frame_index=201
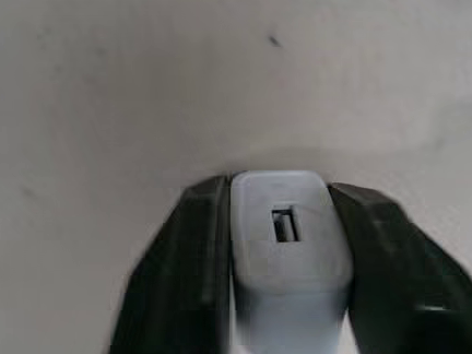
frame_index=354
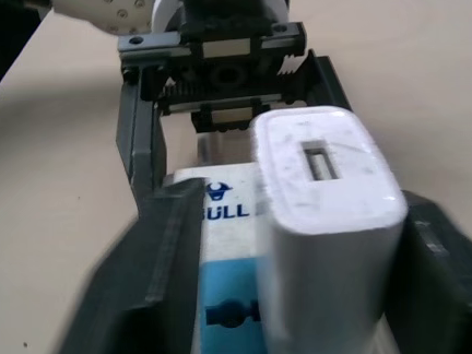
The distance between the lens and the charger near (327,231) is 7.0 cm.
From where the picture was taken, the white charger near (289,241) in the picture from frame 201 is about 8.7 cm away.
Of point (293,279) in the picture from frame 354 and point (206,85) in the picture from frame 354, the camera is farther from point (206,85) in the picture from frame 354.
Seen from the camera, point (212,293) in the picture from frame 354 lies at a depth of 10.8 cm.
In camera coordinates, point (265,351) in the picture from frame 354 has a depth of 9.8 cm.
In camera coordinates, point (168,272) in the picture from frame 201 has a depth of 6.8 cm.
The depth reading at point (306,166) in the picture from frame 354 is 8.2 cm.
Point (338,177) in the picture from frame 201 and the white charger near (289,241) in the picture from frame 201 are 2.8 cm apart.
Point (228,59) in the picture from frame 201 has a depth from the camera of 9.0 cm.
